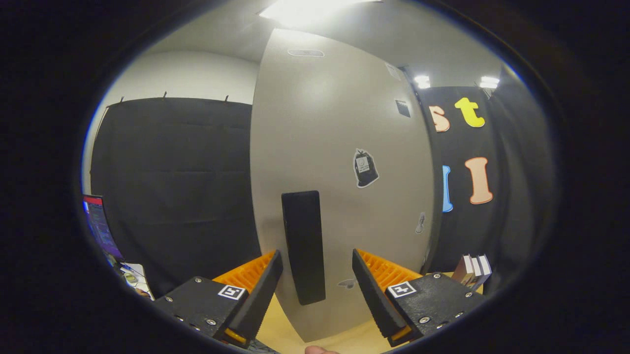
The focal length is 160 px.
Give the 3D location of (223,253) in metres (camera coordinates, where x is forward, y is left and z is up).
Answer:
(0.864, 0.655, -0.554)

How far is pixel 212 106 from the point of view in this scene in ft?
2.97

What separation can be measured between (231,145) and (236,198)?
17.26 inches

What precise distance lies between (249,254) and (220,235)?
0.918 feet

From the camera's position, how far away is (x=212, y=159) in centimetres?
89.9

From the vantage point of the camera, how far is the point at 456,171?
63.8 cm

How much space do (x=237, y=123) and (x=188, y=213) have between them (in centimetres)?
83.8

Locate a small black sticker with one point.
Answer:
[365,168]

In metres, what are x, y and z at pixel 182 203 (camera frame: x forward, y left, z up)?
(0.714, 0.835, -0.139)

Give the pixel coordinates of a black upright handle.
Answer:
(303, 246)

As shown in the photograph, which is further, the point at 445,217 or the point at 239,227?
the point at 239,227

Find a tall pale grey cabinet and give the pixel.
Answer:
(334, 147)

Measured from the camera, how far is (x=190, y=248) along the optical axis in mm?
699

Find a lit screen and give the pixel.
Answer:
[101, 226]

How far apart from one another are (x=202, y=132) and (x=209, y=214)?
643 millimetres

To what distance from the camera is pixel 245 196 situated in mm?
1059

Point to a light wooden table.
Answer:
(339,341)

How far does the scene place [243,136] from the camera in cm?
108.9

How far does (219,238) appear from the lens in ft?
2.84

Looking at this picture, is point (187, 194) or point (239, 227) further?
point (239, 227)

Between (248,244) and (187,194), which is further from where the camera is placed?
(248,244)

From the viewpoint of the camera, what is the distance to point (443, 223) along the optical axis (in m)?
0.67
